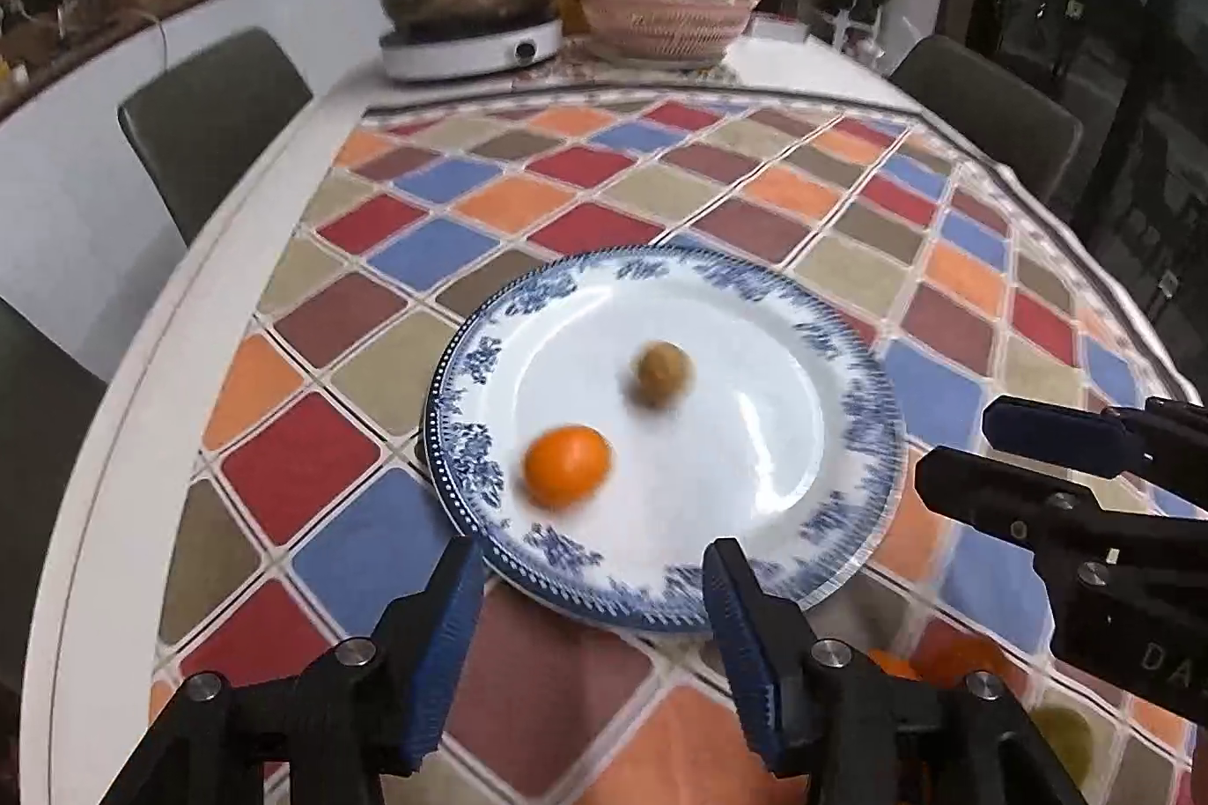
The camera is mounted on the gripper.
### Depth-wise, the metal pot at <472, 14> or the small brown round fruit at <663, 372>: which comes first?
the small brown round fruit

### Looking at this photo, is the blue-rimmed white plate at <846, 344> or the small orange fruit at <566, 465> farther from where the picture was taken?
the blue-rimmed white plate

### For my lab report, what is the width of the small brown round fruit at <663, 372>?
2.6 centimetres

